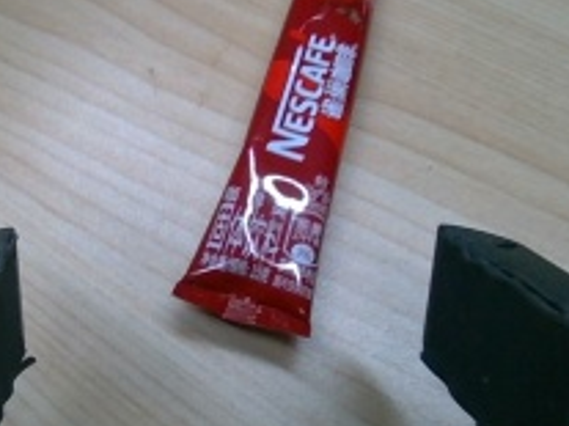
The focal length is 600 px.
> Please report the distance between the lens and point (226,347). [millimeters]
I'd say 119 mm.
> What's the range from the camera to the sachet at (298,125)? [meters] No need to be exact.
Somewhere near 0.14 m.
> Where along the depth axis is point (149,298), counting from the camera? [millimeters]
122 mm, roughly.
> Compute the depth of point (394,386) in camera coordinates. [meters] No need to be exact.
About 0.12 m.
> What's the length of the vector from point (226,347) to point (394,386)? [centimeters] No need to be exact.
Just about 3 cm.
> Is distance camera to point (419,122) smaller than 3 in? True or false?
false
